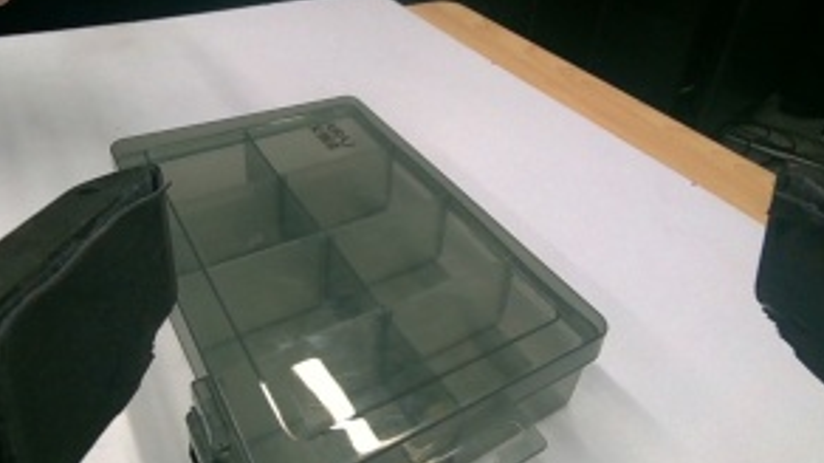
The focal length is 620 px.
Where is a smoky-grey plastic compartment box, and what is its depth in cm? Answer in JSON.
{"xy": [388, 340], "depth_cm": 22.0}
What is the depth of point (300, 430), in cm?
18.1
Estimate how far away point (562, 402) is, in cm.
24.1
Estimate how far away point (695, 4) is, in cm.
145.3
